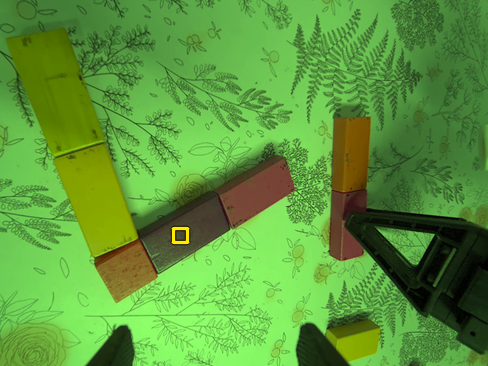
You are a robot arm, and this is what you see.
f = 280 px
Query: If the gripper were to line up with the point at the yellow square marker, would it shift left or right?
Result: left
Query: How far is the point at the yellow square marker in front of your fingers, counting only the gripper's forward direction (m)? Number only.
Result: 0.090
